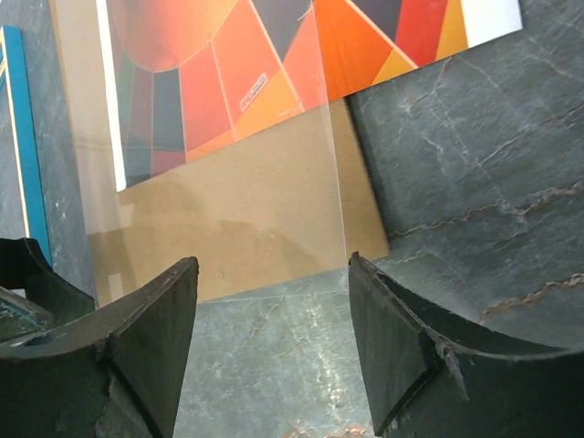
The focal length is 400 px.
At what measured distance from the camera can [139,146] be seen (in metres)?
0.299

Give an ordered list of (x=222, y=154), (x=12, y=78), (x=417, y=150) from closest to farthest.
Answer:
(x=417, y=150)
(x=222, y=154)
(x=12, y=78)

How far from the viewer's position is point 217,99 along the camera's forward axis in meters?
0.232

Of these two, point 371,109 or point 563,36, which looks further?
point 371,109

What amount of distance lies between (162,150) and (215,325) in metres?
0.127

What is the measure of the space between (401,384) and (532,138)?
3.70 inches

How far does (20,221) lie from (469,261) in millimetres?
624

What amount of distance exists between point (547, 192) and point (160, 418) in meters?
0.134

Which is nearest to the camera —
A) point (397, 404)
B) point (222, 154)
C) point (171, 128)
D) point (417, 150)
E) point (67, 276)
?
point (397, 404)

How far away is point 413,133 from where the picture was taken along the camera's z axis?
0.516 feet

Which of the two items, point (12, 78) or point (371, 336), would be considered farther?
point (12, 78)

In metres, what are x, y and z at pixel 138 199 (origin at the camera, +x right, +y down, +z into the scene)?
(-0.121, -0.015, 0.305)

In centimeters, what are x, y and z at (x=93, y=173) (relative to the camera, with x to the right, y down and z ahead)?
(-18.6, -4.2, 36.0)

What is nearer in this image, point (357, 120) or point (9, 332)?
point (357, 120)

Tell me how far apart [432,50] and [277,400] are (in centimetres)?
18.7

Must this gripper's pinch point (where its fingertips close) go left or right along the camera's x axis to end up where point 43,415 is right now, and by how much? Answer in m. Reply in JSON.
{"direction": "left", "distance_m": 0.028}

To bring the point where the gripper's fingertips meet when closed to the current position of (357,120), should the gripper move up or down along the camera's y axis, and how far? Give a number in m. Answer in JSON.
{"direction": "up", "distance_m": 0.061}

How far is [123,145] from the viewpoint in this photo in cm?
31.6

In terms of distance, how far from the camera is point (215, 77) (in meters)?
0.232

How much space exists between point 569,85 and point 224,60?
0.553ft

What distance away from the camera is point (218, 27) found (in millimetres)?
227

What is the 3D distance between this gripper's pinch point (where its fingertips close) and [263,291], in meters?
0.075

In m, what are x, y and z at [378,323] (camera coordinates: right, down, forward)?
(0.023, 0.028, 0.106)

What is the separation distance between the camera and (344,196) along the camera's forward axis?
17.8 cm

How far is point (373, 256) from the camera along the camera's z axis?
0.170 meters

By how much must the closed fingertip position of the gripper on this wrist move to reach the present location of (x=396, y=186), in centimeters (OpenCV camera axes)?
(5.0, -3.1, 1.4)

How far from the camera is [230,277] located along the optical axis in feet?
0.770
